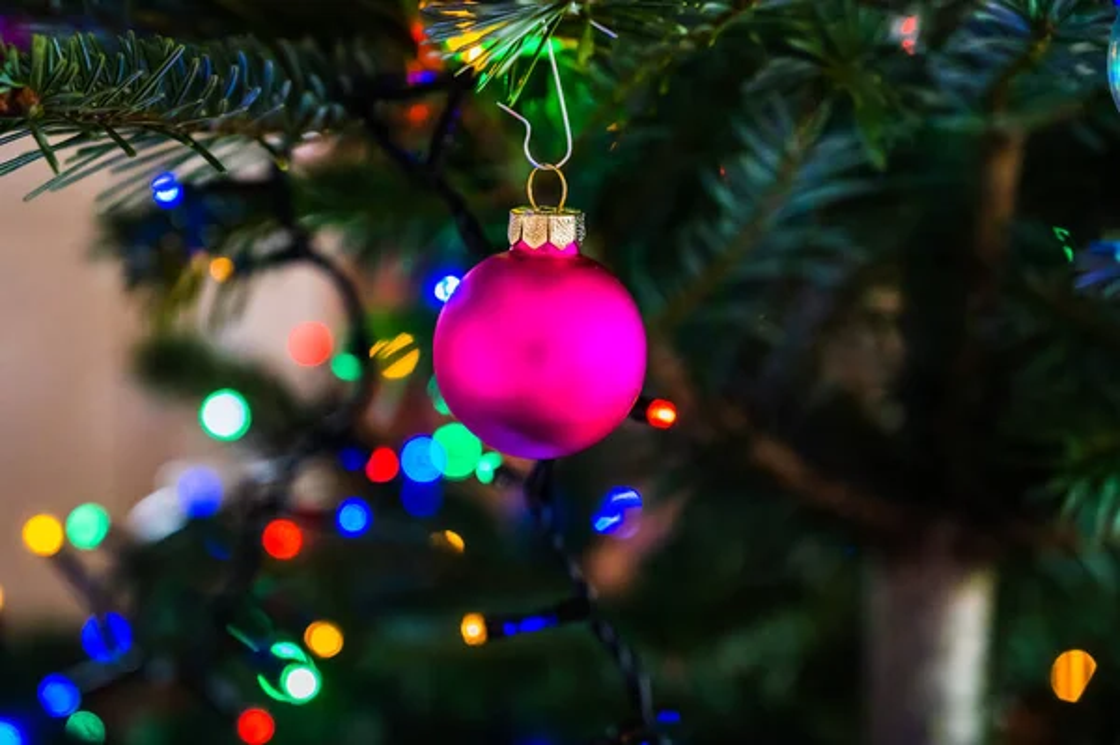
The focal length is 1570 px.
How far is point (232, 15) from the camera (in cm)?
38.3
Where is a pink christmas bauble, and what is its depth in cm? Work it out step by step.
Pixel: (540, 351)
Endpoints: (503, 254), (577, 450)
Size in pixels = √((577 - 503)² + (450 - 254)²) = 210 px
True size ≈ 4.0 cm
Depth = focal length · true size / size in pixels = 1570 · 4.0 / 210 = 29.9 cm
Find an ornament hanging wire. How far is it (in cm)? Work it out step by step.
Pixel: (562, 114)
Endpoints: (544, 168), (551, 45)
Size in pixels = √((551 - 544)² + (168 - 45)²) = 123 px
True size ≈ 2.5 cm
Depth = focal length · true size / size in pixels = 1570 · 2.5 / 123 = 31.9 cm
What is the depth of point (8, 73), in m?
0.28
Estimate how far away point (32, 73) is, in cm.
28.8
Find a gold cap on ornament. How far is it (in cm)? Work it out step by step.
Pixel: (546, 219)
Endpoints: (510, 219), (583, 217)
Size in pixels = √((583 - 510)² + (219 - 217)²) = 73 px
True size ≈ 1.5 cm
Depth = focal length · true size / size in pixels = 1570 · 1.5 / 73 = 32.3 cm
